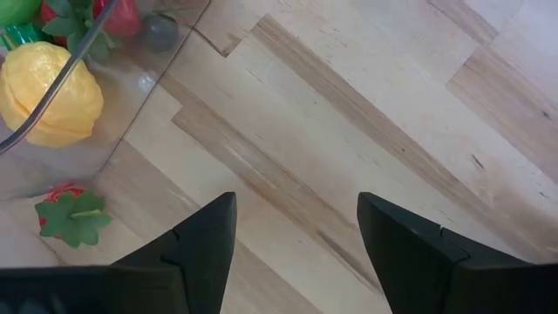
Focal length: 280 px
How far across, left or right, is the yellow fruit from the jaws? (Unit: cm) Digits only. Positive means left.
14.2

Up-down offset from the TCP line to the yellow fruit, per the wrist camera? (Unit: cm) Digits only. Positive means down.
-4.9

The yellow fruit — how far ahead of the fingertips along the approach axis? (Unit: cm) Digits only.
6.2

